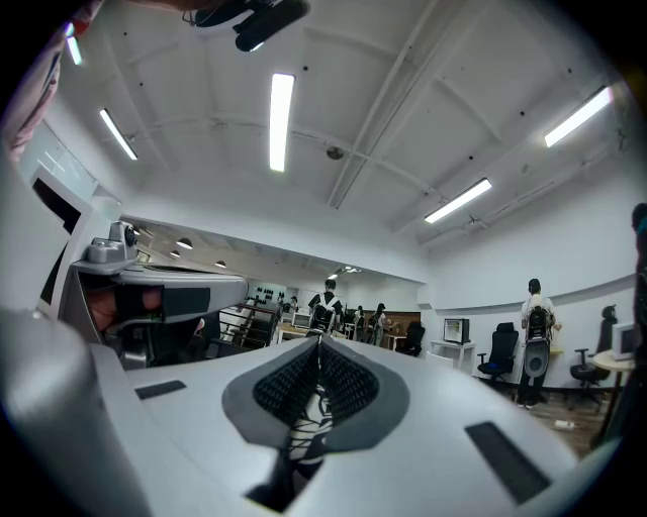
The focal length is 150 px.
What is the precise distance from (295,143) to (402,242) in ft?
9.923

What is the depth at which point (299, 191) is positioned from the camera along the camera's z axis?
303.2cm

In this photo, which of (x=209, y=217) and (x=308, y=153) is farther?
(x=209, y=217)

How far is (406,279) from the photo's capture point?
317.6 cm

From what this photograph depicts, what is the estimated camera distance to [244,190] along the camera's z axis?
8.977 feet

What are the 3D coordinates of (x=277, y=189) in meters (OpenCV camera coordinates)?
(-0.957, -1.469, 2.917)

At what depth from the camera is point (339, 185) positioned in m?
2.629

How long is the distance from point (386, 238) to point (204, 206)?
3.891 m

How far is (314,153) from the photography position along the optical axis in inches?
83.09

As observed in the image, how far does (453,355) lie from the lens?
87.54 inches

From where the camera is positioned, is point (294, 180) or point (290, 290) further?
point (290, 290)

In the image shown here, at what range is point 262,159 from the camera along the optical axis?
2.310m

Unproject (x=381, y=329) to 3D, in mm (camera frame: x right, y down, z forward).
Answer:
(1491, 1797, 3582)

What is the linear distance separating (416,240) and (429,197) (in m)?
1.428

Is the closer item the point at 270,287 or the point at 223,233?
the point at 223,233

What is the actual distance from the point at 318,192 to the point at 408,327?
3799mm

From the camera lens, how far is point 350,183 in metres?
2.439

